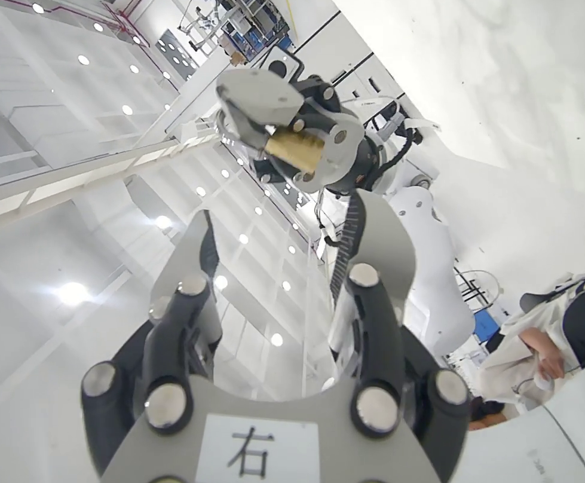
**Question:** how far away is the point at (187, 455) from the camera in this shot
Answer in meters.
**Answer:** 0.063 m

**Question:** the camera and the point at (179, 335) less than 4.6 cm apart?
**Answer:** nope

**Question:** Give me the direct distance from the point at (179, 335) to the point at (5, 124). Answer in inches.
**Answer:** 205.3 in

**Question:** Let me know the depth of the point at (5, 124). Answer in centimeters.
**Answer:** 322.4 cm

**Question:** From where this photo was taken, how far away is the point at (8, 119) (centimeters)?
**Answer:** 321.6 cm

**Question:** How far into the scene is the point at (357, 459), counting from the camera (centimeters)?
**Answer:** 6.6 cm

